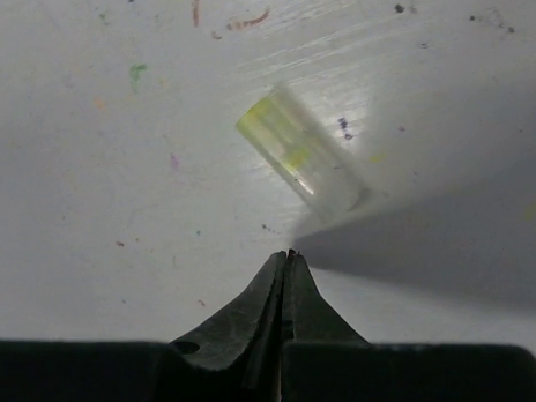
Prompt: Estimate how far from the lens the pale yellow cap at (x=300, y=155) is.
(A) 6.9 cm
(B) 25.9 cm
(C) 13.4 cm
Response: (C)

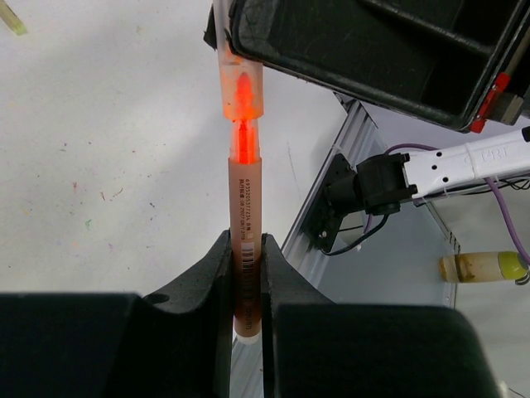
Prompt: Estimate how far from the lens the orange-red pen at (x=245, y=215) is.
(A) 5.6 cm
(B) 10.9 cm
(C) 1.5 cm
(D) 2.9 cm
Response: (B)

